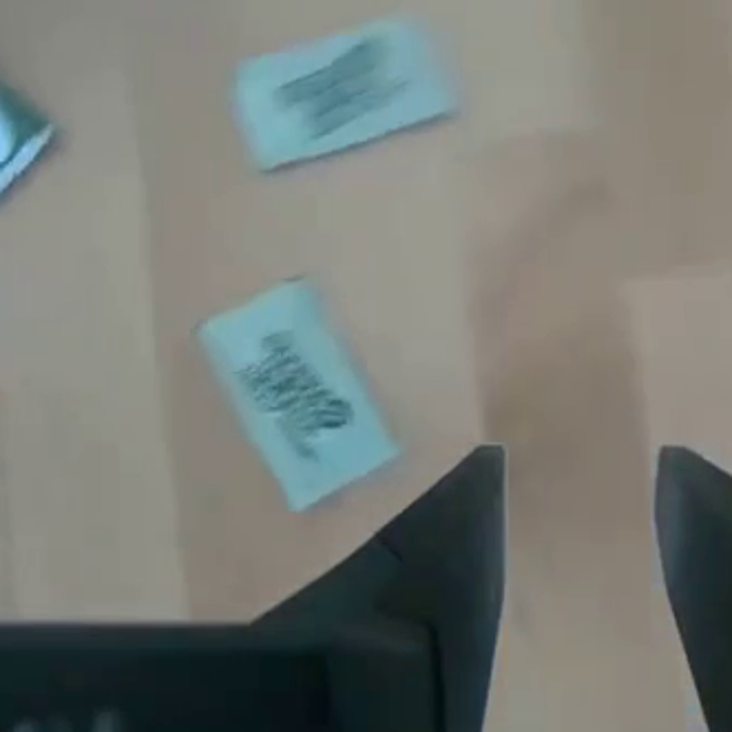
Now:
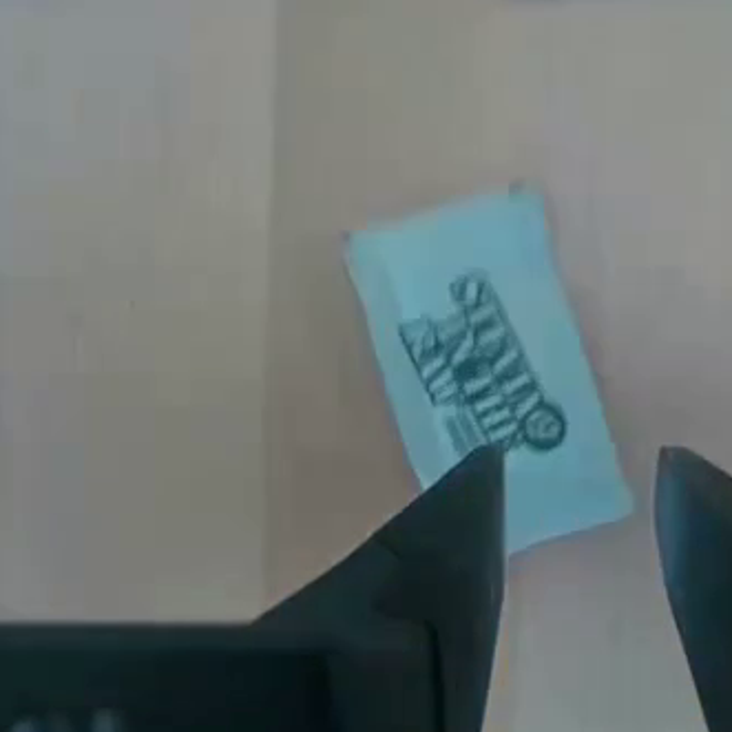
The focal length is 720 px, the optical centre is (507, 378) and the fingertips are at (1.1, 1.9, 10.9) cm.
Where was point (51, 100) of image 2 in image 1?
[22, 278]
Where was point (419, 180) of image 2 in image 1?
[236, 287]
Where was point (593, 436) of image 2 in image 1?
[366, 414]
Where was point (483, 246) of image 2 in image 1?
[278, 315]
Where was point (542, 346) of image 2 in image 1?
[327, 366]
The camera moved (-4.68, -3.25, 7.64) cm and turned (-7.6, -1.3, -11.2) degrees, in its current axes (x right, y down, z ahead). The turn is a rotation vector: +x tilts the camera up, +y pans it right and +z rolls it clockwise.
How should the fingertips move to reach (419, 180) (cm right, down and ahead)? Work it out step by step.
Same point in image 1: (236, 287)
Lens distortion: small
Corrected for the turn = (236, 287) rotated by (7.6, 1.3, 11.2) degrees = (279, 138)
Parallax in x = 279 − 419 = -140 px
Pixels from centre = 279 − 507 = -228 px
Depth = (focal length × move right − pixels from centre × move ahead) ÷ parallax = (720 × (-4.68) − (-228) × 7.64) ÷ (-140) = (-3369.6 − (-1741.92)) ÷ (-140) = -1627.68 ÷ (-140) = 11.6 cm
Right of the camera = (x − centre x) × depth ÷ focal length = (419 − 507) × 11.6 ÷ 720 = -1.4 cm
Down from the camera = (y − centre y) × depth ÷ focal length = (180 − 378) × 11.6 ÷ 720 = -3.2 cm
From the fingertips = (right, down, depth) − fingertips = (-1.4, -3.2, 11.6) − (1.1, 1.9, 10.9) = (-2.5, -5.1, 0.7) cm
Between the fingers? no
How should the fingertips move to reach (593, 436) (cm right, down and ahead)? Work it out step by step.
Same point in image 1: (366, 414)
Lens distortion: small
Corrected for the turn = (366, 414) rotated by (7.6, 1.3, 11.2) degrees = (387, 292)
Parallax in x = 387 − 593 = -206 px
Pixels from centre = 387 − 507 = -120 px
Depth = (focal length × move right − pixels from centre × move ahead) ÷ parallax = (720 × (-4.68) − (-120) × 7.64) ÷ (-206) = (-3369.6 − (-916.8)) ÷ (-206) = -2452.8 ÷ (-206) = 11.9 cm
Right of the camera = (x − centre x) × depth ÷ focal length = (593 − 507) × 11.9 ÷ 720 = 1.4 cm
Down from the camera = (y − centre y) × depth ÷ focal length = (436 − 378) × 11.9 ÷ 720 = 1.0 cm
From the fingertips = (right, down, depth) − fingertips = (1.4, 1.0, 11.9) − (1.1, 1.9, 10.9) = (0.3, -0.9, 1.0) cm
Between the fingers? maybe
